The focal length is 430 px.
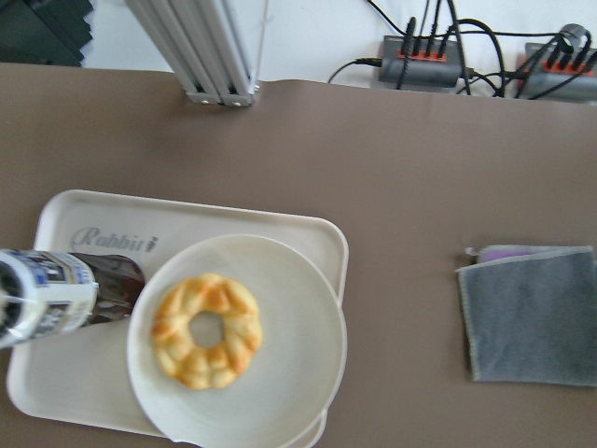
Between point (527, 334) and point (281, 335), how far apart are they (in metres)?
0.23

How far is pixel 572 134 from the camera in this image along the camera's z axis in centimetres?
42.6

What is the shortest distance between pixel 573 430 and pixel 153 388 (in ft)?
1.28

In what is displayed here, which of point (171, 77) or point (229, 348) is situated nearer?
point (229, 348)

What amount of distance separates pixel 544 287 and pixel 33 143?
530 millimetres

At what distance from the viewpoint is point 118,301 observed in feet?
1.27

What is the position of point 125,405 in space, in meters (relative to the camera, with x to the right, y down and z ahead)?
(-0.167, 0.176, 0.414)

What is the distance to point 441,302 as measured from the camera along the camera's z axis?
0.41 metres

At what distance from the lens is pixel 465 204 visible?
423 mm

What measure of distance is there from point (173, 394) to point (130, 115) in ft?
0.93

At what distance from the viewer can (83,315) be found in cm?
34.0

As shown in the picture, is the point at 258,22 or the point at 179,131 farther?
the point at 258,22

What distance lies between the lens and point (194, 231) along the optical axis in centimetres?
42.9

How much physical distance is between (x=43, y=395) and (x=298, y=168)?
33.3cm

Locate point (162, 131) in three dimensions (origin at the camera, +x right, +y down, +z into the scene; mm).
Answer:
(-141, -94, 445)

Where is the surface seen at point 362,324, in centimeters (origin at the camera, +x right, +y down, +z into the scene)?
(6.0, 9.8, 41.4)

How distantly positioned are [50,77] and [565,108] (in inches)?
20.97

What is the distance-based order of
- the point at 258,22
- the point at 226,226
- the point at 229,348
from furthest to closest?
1. the point at 258,22
2. the point at 226,226
3. the point at 229,348

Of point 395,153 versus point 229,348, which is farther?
point 395,153

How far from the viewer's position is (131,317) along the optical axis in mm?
406

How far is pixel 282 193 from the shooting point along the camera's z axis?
0.43 meters

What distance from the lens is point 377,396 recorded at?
1.334 feet

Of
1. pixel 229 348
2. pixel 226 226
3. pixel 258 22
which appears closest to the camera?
pixel 229 348
